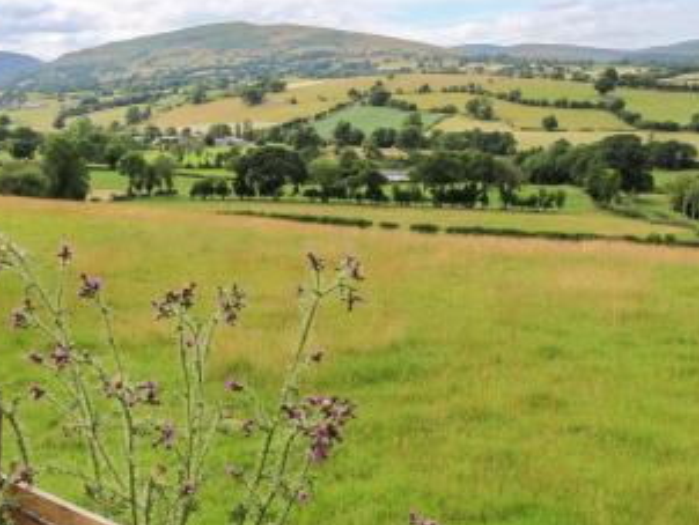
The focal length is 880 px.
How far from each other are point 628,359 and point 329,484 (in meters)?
6.16

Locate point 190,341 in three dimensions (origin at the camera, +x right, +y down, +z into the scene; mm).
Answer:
(-633, 311, 3574)

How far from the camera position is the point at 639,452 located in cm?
940

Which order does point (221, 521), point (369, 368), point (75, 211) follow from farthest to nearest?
point (75, 211) → point (369, 368) → point (221, 521)

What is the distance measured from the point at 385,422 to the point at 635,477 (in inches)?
118

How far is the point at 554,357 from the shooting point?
43.6 ft

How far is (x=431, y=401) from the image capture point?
1127 cm

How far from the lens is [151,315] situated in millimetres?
15975

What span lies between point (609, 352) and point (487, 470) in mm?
5277

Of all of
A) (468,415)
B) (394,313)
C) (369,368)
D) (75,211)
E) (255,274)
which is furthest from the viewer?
(75,211)

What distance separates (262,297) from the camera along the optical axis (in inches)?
696

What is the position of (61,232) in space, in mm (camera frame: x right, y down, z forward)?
(-8876, -960, 27423)

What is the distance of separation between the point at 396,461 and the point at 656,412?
3531mm

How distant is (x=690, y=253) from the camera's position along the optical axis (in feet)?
77.1

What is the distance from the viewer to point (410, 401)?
37.1ft

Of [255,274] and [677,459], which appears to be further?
[255,274]

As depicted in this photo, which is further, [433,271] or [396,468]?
[433,271]

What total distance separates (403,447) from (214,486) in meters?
2.07

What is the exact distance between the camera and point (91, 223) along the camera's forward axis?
2990 centimetres

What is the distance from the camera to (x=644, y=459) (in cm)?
917

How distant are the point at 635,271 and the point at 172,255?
11605 mm

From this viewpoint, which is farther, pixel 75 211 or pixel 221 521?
pixel 75 211

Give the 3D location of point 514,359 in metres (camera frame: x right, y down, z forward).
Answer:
(2.45, 1.42, 13.08)
